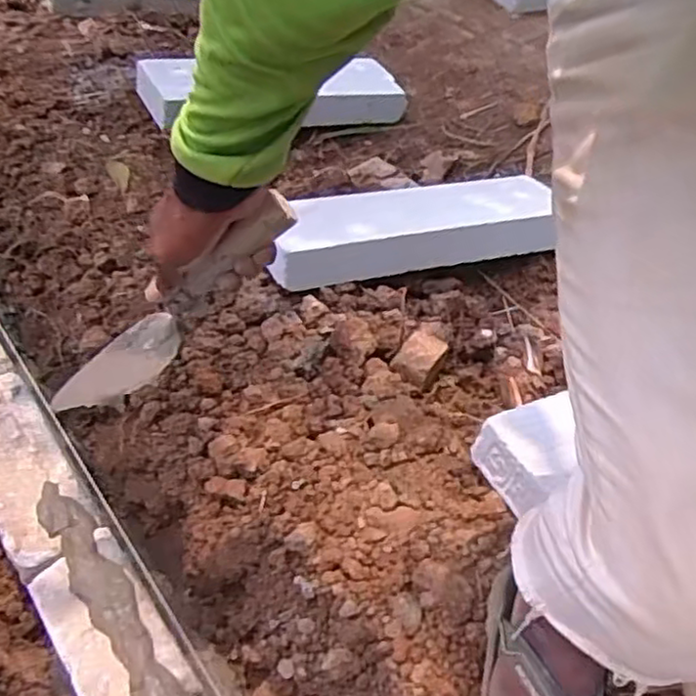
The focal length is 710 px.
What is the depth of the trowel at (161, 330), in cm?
62.2
